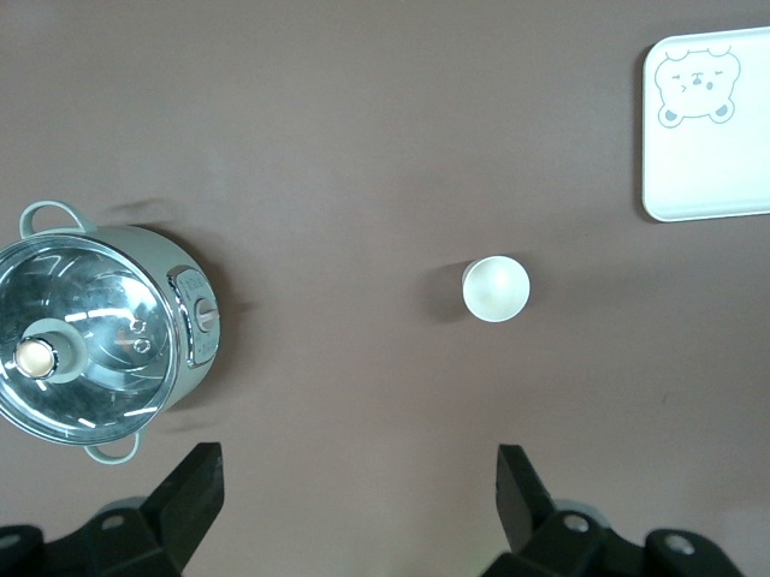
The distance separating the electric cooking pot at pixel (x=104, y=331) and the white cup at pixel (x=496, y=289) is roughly 44.3 cm.
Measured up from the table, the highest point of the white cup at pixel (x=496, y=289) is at 8.4 cm.
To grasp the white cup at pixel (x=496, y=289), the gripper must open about 7.6 cm.
